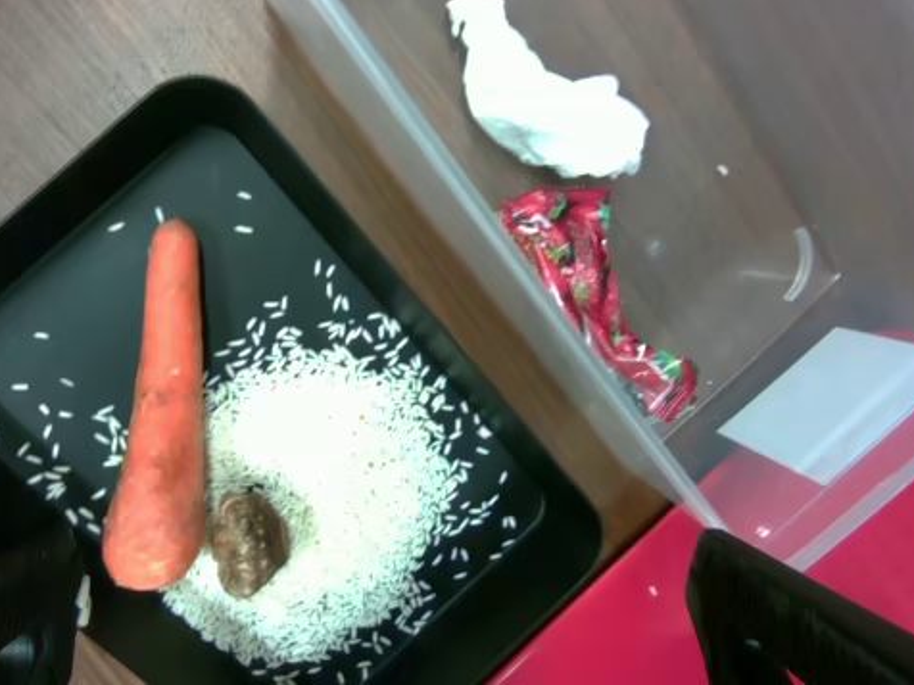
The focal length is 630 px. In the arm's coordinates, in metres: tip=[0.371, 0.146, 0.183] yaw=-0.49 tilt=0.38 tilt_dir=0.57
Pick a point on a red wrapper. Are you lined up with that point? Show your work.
Red wrapper: at (592, 292)
Going straight down, the gripper lands at: (307, 363)
Offset right in the image ≈ 0.135 m
Offset up in the image ≈ 0.032 m
Image right, in the arm's axes = (cos(yaw), sin(yaw)) = (cos(-0.49), sin(-0.49)) = (0.882, -0.471)
Image up, in the arm's axes = (-sin(yaw), cos(yaw)) = (0.471, 0.882)
Move = offset right * image right + offset up * image up = 0.135 * (0.882, -0.471) + 0.032 * (0.471, 0.882) = (0.134, -0.035) m
Goal = tip + move = (0.371, 0.146) + (0.134, -0.035) = (0.505, 0.111) m
Length of the move = sqrt(0.134^2 + (-0.035)^2) = 0.138 m
Lined up (within 0.02 m)? 0.138 >= 0.02, so no
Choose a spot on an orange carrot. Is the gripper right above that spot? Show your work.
Orange carrot: at (160, 436)
Going straight down, the gripper lands at: (307, 363)
Offset right in the image ≈ -0.059 m
Offset up in the image ≈ -0.023 m
Image right, in the arm's axes = (cos(yaw), sin(yaw)) = (cos(-0.49), sin(-0.49)) = (0.882, -0.471)
Image up, in the arm's axes = (-sin(yaw), cos(yaw)) = (0.471, 0.882)
Move = offset right * image right + offset up * image up = -0.059 * (0.882, -0.471) + (-0.023) * (0.471, 0.882) = (-0.063, 0.008) m
Goal = tip + move = (0.371, 0.146) + (-0.063, 0.008) = (0.308, 0.154) m
Length of the move = sqrt((-0.063)^2 + 0.008^2) = 0.064 m
Lined up (within 0.02 m)? 0.064 >= 0.02, so no
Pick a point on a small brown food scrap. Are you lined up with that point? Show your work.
Small brown food scrap: at (242, 542)
Going straight down, the gripper lands at: (307, 363)
Offset right in the image ≈ -0.029 m
Offset up in the image ≈ -0.071 m
Image right, in the arm's axes = (cos(yaw), sin(yaw)) = (cos(-0.49), sin(-0.49)) = (0.882, -0.471)
Image up, in the arm's axes = (-sin(yaw), cos(yaw)) = (0.471, 0.882)
Move = offset right * image right + offset up * image up = -0.029 * (0.882, -0.471) + (-0.071) * (0.471, 0.882) = (-0.059, -0.049) m
Goal = tip + move = (0.371, 0.146) + (-0.059, -0.049) = (0.312, 0.097) m
Length of the move = sqrt((-0.059)^2 + (-0.049)^2) = 0.077 m
Lined up (within 0.02 m)? 0.077 >= 0.02, so no
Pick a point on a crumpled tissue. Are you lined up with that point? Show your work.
Crumpled tissue: at (544, 100)
Going straight down, the gripper lands at: (307, 363)
Offset right in the image ≈ 0.096 m
Offset up in the image ≈ 0.113 m
Image right, in the arm's axes = (cos(yaw), sin(yaw)) = (cos(-0.49), sin(-0.49)) = (0.882, -0.471)
Image up, in the arm's axes = (-sin(yaw), cos(yaw)) = (0.471, 0.882)
Move = offset right * image right + offset up * image up = 0.096 * (0.882, -0.471) + 0.113 * (0.471, 0.882) = (0.138, 0.054) m
Goal = tip + move = (0.371, 0.146) + (0.138, 0.054) = (0.509, 0.200) m
Length of the move = sqrt(0.138^2 + 0.054^2) = 0.148 m
Lined up (within 0.02 m)? 0.148 >= 0.02, so no
